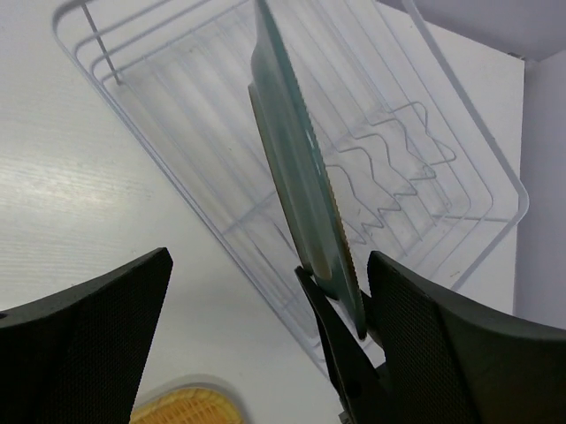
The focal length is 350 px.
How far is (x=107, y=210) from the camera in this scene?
0.347 metres

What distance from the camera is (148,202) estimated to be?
0.359 m

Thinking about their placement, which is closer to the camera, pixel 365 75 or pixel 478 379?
pixel 478 379

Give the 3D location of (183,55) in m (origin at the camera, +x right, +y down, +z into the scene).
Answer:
(-0.109, -0.176, 0.381)

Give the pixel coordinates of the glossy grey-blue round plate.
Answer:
(296,169)

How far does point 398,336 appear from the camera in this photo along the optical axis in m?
0.111

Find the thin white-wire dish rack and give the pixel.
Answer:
(178, 79)

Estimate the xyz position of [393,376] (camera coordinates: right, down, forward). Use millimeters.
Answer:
(38, 55, 116)

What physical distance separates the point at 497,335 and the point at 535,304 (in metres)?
0.607

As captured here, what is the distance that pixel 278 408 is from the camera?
387 mm

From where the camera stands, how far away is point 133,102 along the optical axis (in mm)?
361

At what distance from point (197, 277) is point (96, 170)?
0.150 meters

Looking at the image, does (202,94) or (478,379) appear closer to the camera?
(478,379)

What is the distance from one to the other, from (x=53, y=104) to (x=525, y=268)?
27.01 inches

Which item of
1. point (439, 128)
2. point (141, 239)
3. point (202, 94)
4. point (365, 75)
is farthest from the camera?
point (439, 128)

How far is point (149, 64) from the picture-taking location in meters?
0.369

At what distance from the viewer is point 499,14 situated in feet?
1.596

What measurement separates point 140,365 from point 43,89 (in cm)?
33.4

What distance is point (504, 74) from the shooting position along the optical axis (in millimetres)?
533
